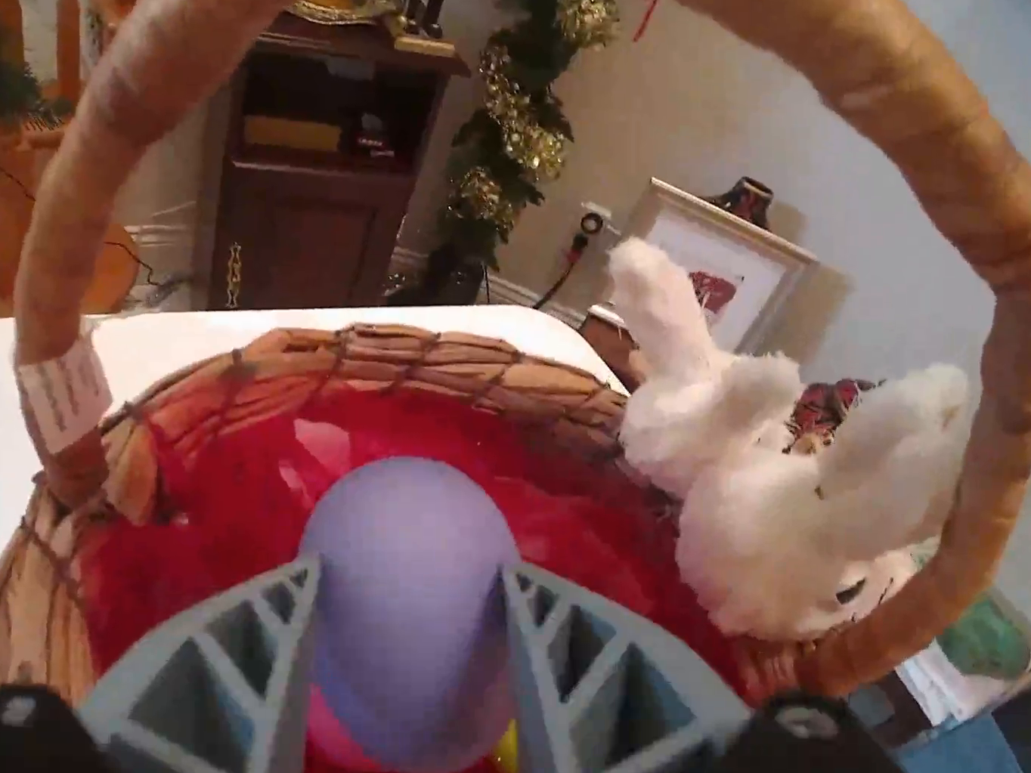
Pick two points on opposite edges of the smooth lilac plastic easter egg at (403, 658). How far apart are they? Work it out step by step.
Physical size ≈ 5.3 cm
Opposite edges: (398, 772), (413, 457)
Size in pixels = √((413 - 398)² + (772 - 457)²) = 315 px
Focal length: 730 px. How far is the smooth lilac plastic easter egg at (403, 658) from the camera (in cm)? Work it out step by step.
Depth = focal length × physical size / size in pixels = 730 × 5.3 / 315 = 12.3 cm
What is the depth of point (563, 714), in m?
0.082
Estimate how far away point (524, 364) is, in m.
0.270
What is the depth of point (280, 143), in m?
1.074
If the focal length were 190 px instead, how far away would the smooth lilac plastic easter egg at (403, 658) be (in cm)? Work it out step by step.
Depth = focal length × physical size / size in pixels = 190 × 5.3 / 315 = 3.2 cm
